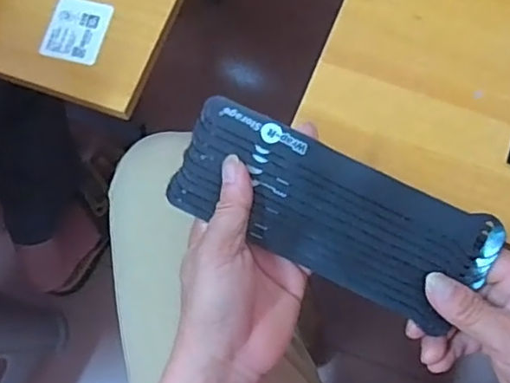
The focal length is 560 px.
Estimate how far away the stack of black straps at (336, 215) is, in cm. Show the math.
Edge pixels: (188, 144), (482, 288)
Actual span ≈ 20.5 cm
Span in pixels = sqrt((482 - 188)^2 + (288 - 144)^2) = 327 px
Depth = focal length * actual span / span in pixels = 560 * 20.5 / 327 = 35.1 cm
